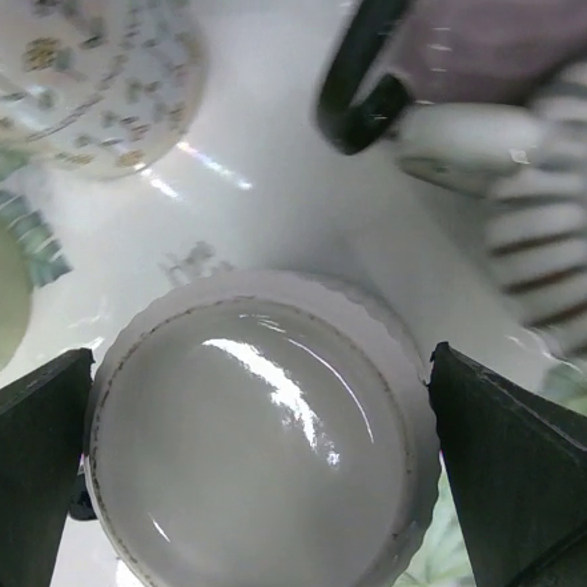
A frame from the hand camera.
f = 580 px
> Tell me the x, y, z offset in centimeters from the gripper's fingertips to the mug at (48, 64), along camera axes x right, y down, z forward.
(-6.1, -8.3, 1.3)
